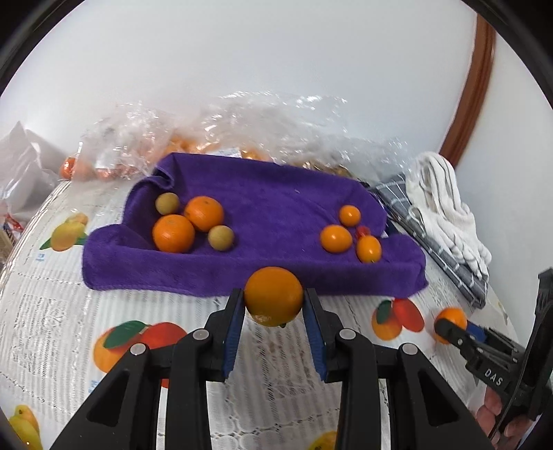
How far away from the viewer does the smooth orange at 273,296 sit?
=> Around 0.103 m.
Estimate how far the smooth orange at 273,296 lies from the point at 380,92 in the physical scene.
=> Around 0.497 m.
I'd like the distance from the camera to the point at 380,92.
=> Around 0.349 m.
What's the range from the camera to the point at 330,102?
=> Around 0.307 m.
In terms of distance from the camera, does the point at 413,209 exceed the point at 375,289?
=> Yes.
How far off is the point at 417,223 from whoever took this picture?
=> Around 0.318 m.
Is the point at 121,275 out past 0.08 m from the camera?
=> Yes.
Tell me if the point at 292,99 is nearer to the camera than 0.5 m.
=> Yes.
